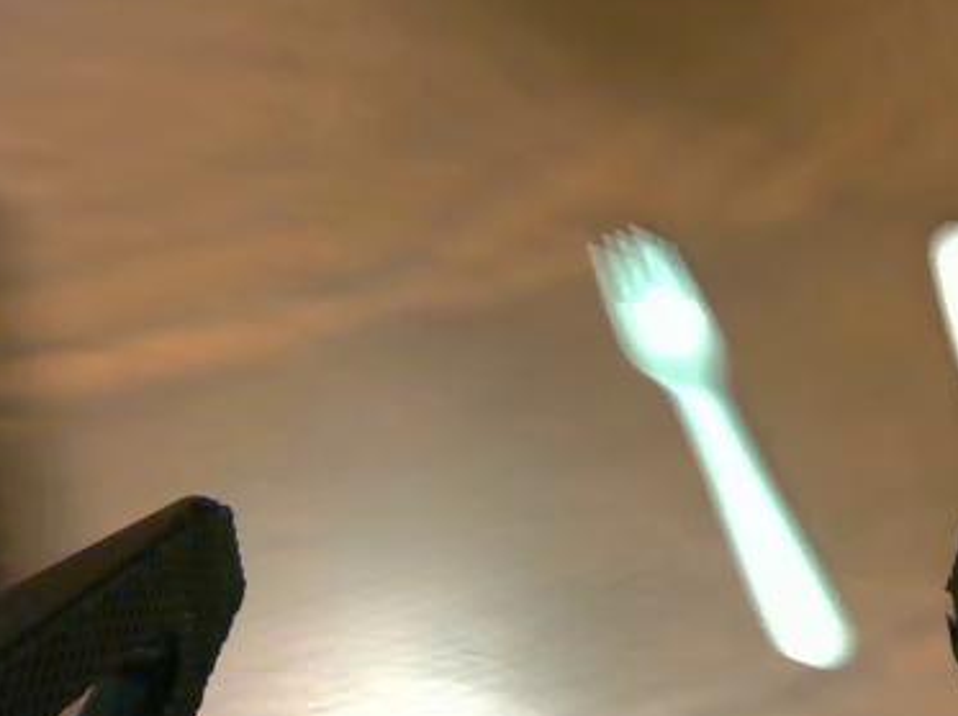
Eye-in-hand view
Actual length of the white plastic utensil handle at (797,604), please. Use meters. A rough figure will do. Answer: roughly 0.11 meters
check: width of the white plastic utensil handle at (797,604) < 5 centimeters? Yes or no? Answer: yes
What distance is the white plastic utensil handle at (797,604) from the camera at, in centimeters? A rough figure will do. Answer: roughly 29 centimeters
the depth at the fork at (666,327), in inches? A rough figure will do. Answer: roughly 12 inches
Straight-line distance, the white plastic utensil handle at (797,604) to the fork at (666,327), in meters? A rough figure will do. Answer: roughly 0.11 meters
